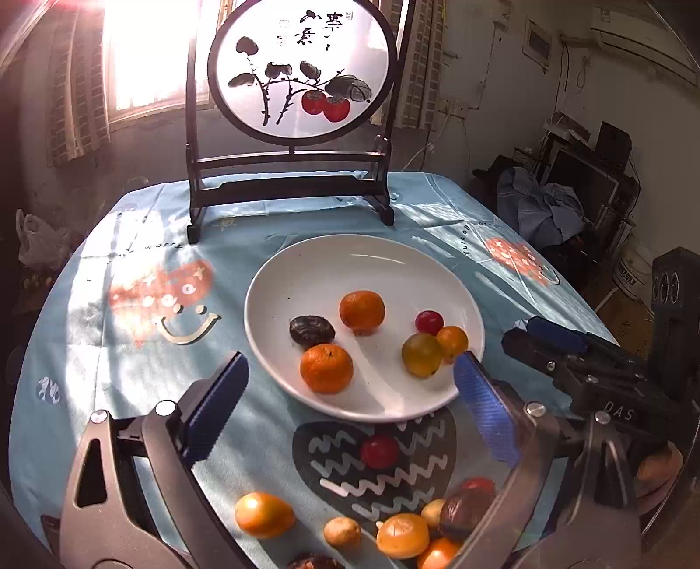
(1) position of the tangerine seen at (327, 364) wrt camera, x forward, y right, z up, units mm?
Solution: 209, -18, -70
